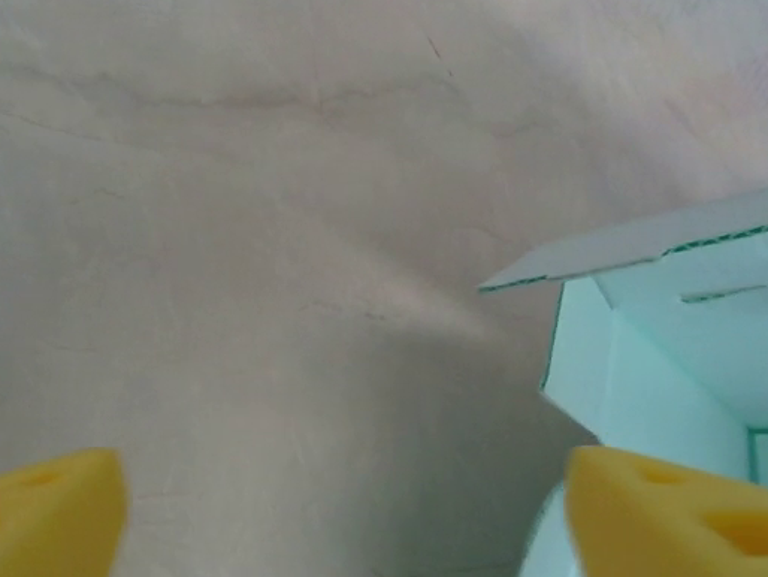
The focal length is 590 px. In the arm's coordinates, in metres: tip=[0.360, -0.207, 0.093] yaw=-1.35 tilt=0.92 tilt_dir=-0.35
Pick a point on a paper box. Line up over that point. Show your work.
Paper box: pixel (688, 352)
Where the gripper would land: (177, 460)
Offset right in the image ≈ 0.138 m
Offset up in the image ≈ 0.030 m
Image right, in the arm's axes = (cos(yaw), sin(yaw)) = (cos(-1.35), sin(-1.35)) = (0.219, -0.976)
Image up, in the arm's axes = (-sin(yaw), cos(yaw)) = (0.976, 0.219)
Move = offset right × image right + offset up × image up = 0.138 × (0.219, -0.976) + 0.030 × (0.976, 0.219) = (0.060, -0.128) m
Target = tip + move = (0.360, -0.207) + (0.060, -0.128) = (0.420, -0.335) m
Length of the move = √(0.060² + (-0.128)²) = 0.141 m
Lined up before moving (within 0.02 m)? 0.141 ≥ 0.02, so no
